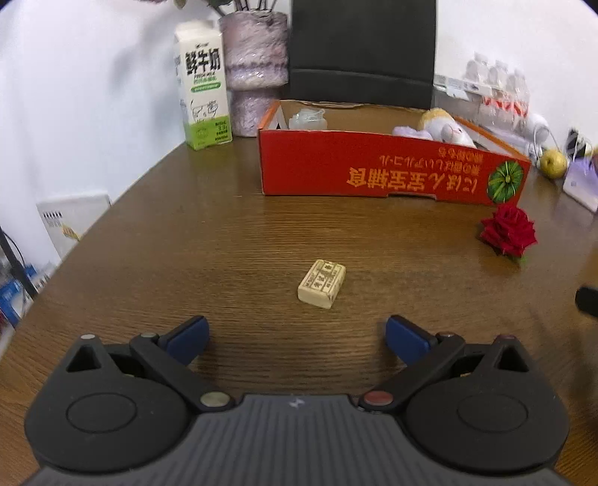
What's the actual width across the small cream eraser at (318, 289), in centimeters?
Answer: Around 2.3 cm across.
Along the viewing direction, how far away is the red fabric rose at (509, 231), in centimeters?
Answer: That's 19.4 cm.
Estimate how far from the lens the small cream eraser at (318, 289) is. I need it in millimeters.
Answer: Somewhere near 167 mm.
